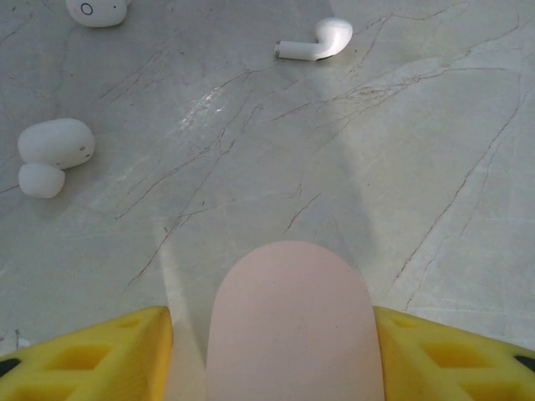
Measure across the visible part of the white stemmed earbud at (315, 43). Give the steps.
Real size ≈ 2.9 cm
Opposite edges: (286, 58), (351, 26)
Size in pixels = √((351 - 286)² + (58 - 26)²) = 72 px
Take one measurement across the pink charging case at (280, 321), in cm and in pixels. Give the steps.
Real size ≈ 3.8 cm
Opposite edges: (211, 321), (374, 321)
Size in pixels = 374 - 211 = 163 px
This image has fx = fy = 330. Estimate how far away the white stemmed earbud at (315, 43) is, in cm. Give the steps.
Depth = focal length × real size / size in pixels = 330 × 2.9 / 72 = 13.3 cm
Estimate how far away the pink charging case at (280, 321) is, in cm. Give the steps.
Depth = focal length × real size / size in pixels = 330 × 3.8 / 163 = 7.7 cm
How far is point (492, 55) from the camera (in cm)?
14.8
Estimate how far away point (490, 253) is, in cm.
11.3
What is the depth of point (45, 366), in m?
0.062
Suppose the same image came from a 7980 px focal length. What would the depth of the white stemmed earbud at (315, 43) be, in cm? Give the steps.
Depth = focal length × real size / size in pixels = 7980 × 2.9 / 72 = 321.4 cm
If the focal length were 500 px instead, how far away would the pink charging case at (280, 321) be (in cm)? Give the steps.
Depth = focal length × real size / size in pixels = 500 × 3.8 / 163 = 11.7 cm
